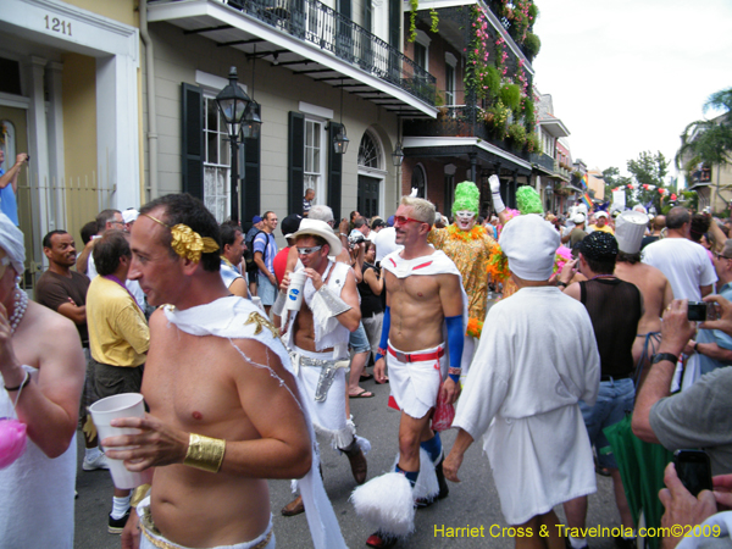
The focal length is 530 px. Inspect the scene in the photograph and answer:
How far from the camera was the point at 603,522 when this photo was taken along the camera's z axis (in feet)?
11.8

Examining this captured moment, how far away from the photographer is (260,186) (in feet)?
35.8

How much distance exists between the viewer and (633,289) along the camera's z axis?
338cm

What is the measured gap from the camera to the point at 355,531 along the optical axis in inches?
138

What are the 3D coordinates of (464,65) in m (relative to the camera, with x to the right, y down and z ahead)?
(4.14, -8.81, 22.22)

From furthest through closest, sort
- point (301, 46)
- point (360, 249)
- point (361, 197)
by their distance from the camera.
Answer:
point (361, 197)
point (301, 46)
point (360, 249)

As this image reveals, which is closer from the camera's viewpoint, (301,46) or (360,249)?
(360,249)

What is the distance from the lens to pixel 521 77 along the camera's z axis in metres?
22.5

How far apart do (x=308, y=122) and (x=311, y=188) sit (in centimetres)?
157

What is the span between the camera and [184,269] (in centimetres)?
181

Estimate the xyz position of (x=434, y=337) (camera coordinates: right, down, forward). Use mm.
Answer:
(492, 448, 3764)

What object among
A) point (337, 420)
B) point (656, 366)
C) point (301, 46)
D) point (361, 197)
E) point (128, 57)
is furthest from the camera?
point (361, 197)

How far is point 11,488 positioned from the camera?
1944 millimetres

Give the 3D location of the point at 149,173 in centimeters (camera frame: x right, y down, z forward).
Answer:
(-353, -164, 860)

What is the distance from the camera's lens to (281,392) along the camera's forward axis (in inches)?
68.9

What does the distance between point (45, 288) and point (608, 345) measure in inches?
174

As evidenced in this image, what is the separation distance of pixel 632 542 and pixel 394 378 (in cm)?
178

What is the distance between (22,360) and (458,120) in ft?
56.4

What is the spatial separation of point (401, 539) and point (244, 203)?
324 inches

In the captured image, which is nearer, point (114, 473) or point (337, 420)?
point (114, 473)

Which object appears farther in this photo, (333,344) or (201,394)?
(333,344)

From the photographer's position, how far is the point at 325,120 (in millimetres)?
13047

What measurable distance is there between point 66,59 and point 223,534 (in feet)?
28.9
